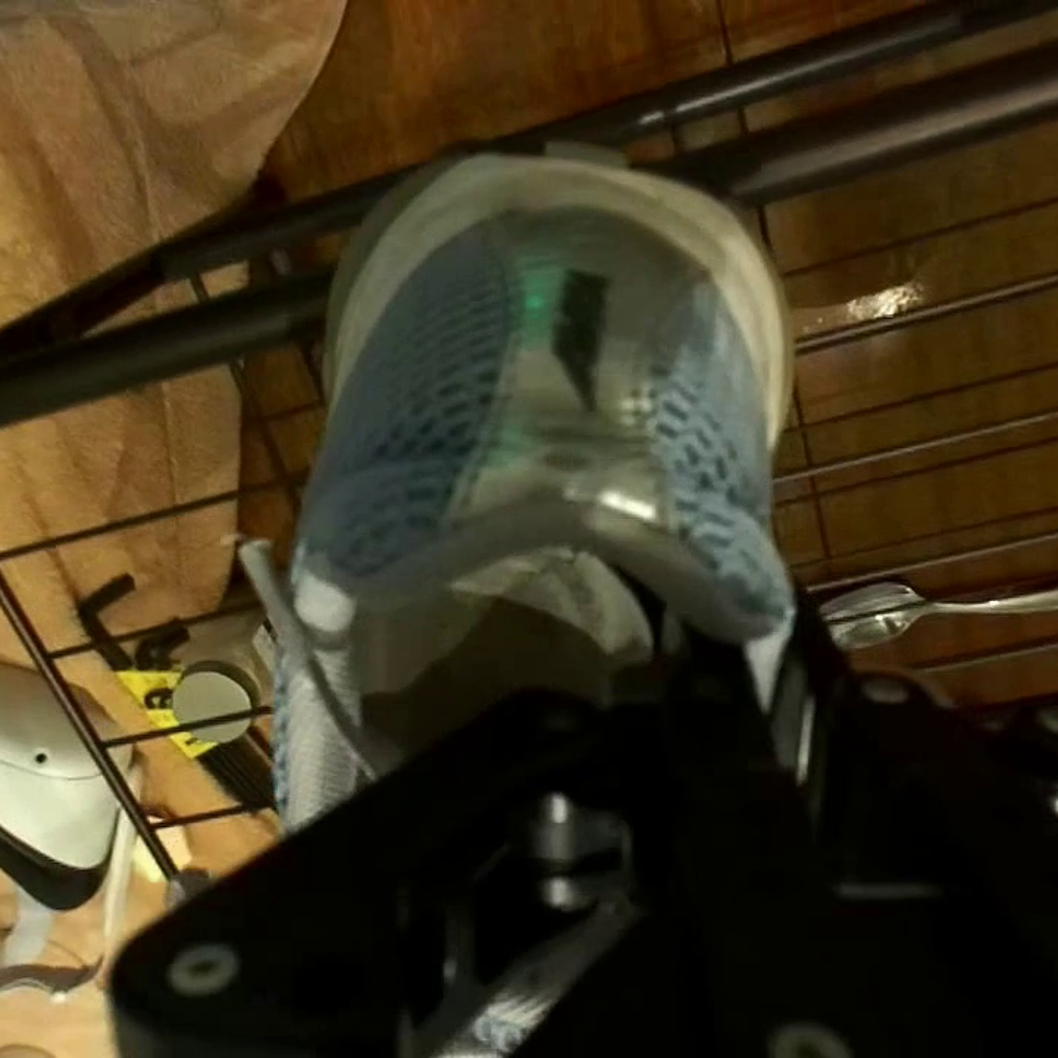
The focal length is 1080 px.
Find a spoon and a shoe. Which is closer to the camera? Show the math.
Spoon: pixel (869, 614), depth ≈ 60.4 cm
Shoe: pixel (562, 347), depth ≈ 13.9 cm
Comparison: 13.9 < 60.4
Closer: shoe
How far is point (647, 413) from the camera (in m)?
0.134
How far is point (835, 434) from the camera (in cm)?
56.5
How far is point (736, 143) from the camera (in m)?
0.210
